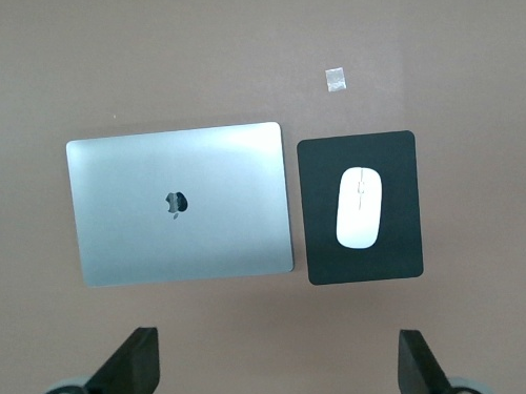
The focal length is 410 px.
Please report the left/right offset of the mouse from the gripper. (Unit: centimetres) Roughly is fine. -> 8 centimeters to the right
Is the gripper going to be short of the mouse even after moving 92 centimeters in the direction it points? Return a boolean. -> False
